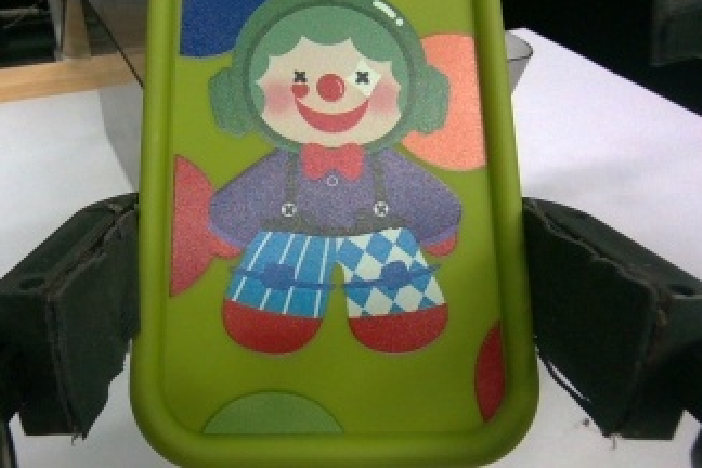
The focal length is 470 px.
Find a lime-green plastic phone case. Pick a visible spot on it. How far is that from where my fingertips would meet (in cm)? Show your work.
Where the fingertips would meet: pixel (323, 239), depth ≈ 11.4 cm
Lime-green plastic phone case: pixel (332, 343), depth ≈ 8.2 cm
Forward = object depth − fingertip depth = 8.2 − 11.4 = -3.2 cm
Right of the fingertips ≈ -0.1 cm
Down from the fingertips ≈ 1.6 cm
Straight-line distance = √(forward² + right² + down²) = √((-3.2)² + (-0.1)² + 1.6²) = 3.6 cm
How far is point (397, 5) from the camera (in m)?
0.09
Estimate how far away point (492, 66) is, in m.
0.09
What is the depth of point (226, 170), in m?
0.09
